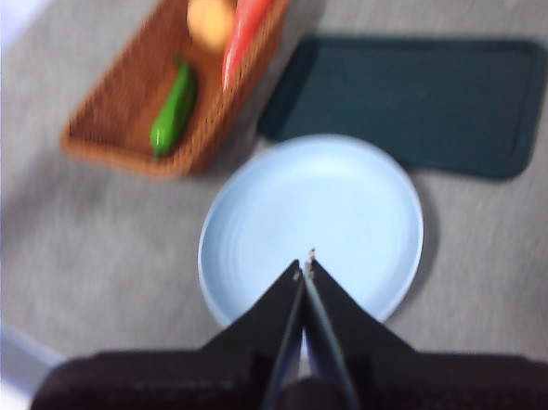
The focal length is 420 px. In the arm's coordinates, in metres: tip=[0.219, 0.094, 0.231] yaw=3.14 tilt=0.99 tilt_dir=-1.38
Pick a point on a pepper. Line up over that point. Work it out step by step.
Pepper: pixel (173, 108)
Where the gripper would land: (389, 399)
Gap right in the image ~ -0.200 m
Gap up in the image ~ 0.290 m
Image right, in the arm's axes = (cos(yaw), sin(yaw)) = (cos(3.14), sin(3.14)) = (-1.000, 0.002)
Image up, in the arm's axes = (-sin(yaw), cos(yaw)) = (-0.002, -1.000)
Move = gap right * image right + gap up * image up = -0.200 * (-1.000, 0.002) + 0.290 * (-0.002, -1.000) = (0.199, -0.290) m
Target = tip + move = (0.219, 0.094) + (0.199, -0.290) = (0.418, -0.196) m
Length of the move = sqrt(0.199**2 + (-0.290)**2) = 0.352 m
Lined up before the move (within 0.02 m)? 0.352 >= 0.02, so no
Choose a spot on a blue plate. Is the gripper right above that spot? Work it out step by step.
Blue plate: pixel (361, 199)
Where the gripper would land: (389, 399)
Gap right in the image ~ -0.006 m
Gap up in the image ~ 0.162 m
Image right, in the arm's axes = (cos(yaw), sin(yaw)) = (cos(3.14), sin(3.14)) = (-1.000, 0.002)
Image up, in the arm's axes = (-sin(yaw), cos(yaw)) = (-0.002, -1.000)
Move = gap right * image right + gap up * image up = -0.006 * (-1.000, 0.002) + 0.162 * (-0.002, -1.000) = (0.006, -0.162) m
Target = tip + move = (0.219, 0.094) + (0.006, -0.162) = (0.225, -0.068) m
Length of the move = sqrt(0.006**2 + (-0.162)**2) = 0.162 m
Lined up (within 0.02 m)? 0.162 >= 0.02, so no
